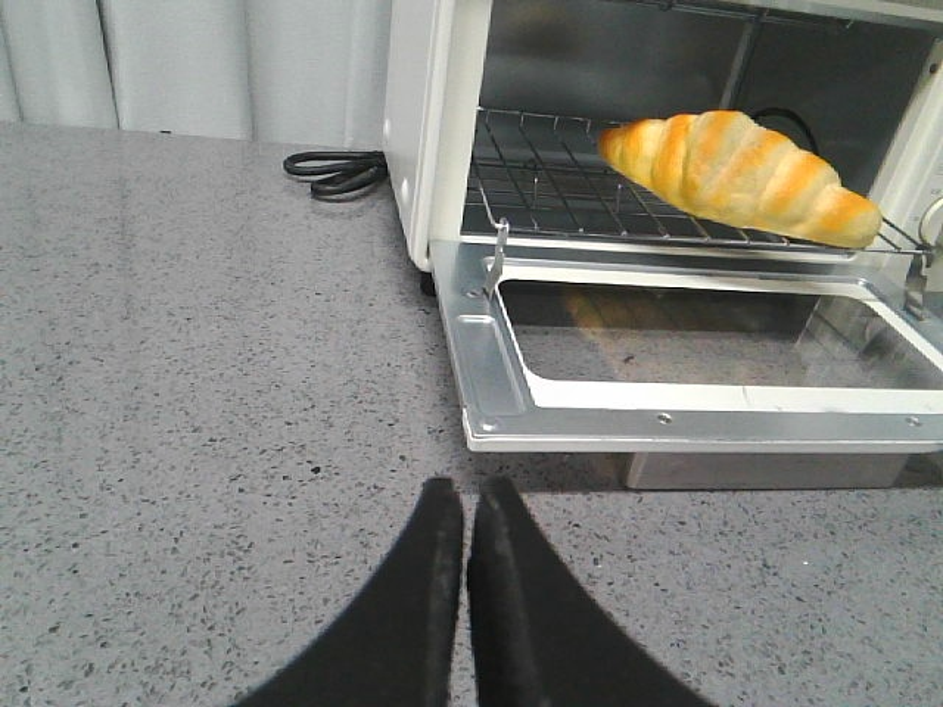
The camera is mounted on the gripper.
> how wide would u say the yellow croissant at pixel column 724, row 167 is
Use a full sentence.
The yellow croissant at pixel column 724, row 167 measures 2.1 inches across.
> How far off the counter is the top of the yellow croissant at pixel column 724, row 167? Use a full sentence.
The top of the yellow croissant at pixel column 724, row 167 is 4.8 inches above the counter.
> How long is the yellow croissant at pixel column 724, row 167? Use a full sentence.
Lengthwise, the yellow croissant at pixel column 724, row 167 comes in at around 5.5 inches.
